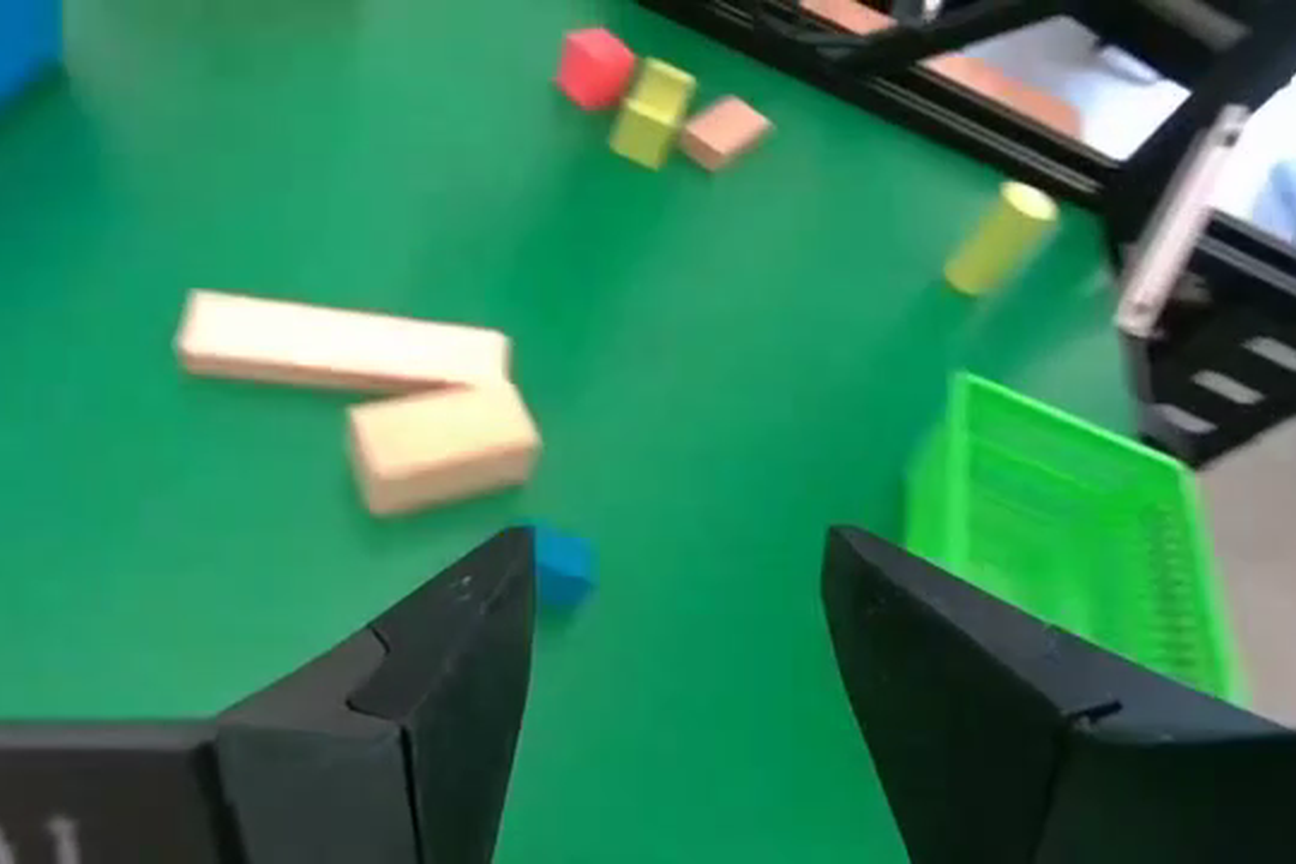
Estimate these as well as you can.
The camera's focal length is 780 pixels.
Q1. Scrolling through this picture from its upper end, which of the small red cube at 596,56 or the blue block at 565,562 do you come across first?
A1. the small red cube

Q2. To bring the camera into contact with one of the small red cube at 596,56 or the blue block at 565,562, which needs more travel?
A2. the small red cube

